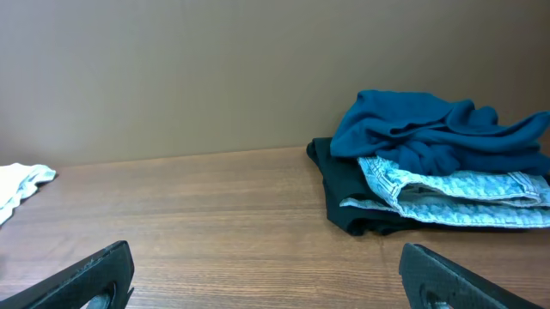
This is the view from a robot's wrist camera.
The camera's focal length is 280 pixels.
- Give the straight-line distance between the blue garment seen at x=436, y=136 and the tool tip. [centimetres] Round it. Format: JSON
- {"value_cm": 32}
